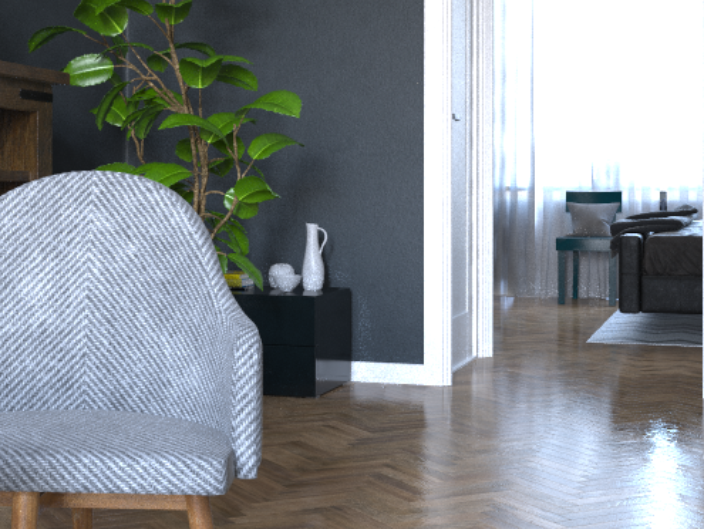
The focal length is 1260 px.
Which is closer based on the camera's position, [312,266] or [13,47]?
[13,47]

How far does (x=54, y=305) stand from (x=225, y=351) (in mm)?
366

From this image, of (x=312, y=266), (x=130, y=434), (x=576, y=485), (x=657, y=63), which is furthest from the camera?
(x=657, y=63)

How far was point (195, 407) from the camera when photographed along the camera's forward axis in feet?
6.70

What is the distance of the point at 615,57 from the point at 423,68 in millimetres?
4554

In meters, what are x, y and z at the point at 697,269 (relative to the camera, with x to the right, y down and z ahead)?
(1.79, 0.02, 6.65)

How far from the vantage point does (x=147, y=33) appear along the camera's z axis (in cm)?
546

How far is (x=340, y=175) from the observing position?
5245 millimetres

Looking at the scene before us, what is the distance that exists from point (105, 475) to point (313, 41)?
12.1 ft

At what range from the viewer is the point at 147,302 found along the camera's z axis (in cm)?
211

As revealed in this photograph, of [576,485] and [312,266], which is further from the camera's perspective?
[312,266]

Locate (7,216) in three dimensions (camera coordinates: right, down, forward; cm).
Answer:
(-58, -8, 211)

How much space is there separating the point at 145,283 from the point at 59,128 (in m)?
3.02

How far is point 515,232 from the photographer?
31.5 ft

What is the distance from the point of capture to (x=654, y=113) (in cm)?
929

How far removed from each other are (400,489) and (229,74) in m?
1.75

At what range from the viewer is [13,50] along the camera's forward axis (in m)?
4.63

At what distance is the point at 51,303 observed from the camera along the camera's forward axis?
2128mm

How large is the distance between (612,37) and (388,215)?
4.72m

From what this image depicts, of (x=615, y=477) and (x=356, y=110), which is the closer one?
(x=615, y=477)

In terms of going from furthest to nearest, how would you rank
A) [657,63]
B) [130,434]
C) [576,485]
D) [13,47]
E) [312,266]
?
[657,63] → [312,266] → [13,47] → [576,485] → [130,434]

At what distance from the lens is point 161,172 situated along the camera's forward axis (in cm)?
410

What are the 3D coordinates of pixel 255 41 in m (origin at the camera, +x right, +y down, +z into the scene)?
(-0.41, -0.95, 5.32)
